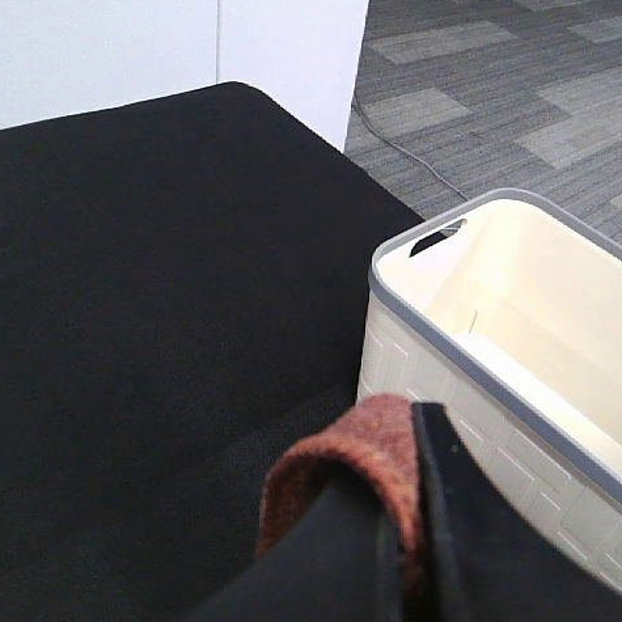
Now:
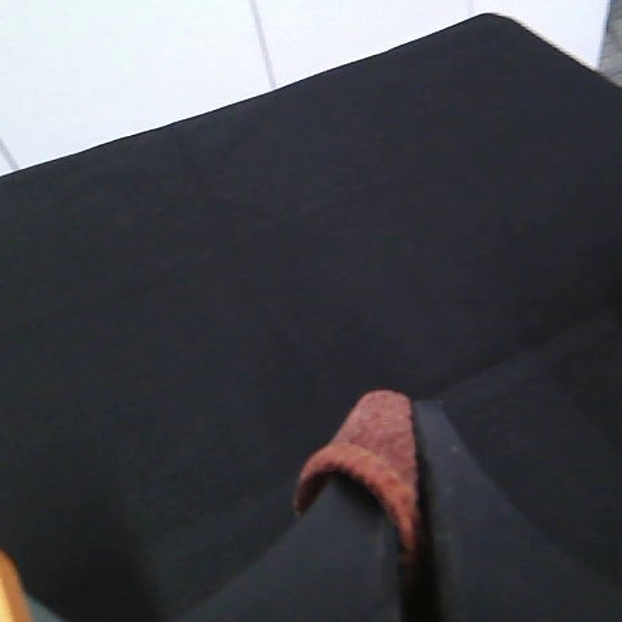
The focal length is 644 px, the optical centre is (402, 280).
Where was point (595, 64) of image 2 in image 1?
[342, 143]
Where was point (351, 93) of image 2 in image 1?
[74, 147]
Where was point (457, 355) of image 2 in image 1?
[178, 440]
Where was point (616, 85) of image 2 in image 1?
[357, 165]
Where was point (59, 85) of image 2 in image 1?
out of view
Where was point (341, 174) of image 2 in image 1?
[53, 236]
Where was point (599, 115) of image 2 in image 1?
[338, 192]
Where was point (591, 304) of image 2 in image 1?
[323, 378]
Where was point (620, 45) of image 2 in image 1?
[369, 126]
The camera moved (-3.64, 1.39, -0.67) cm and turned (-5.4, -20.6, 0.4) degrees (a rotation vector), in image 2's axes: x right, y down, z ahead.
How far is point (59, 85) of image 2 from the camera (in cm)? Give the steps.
In image 1: out of view, so can't triangulate
Estimated depth ≈ 91.0 cm
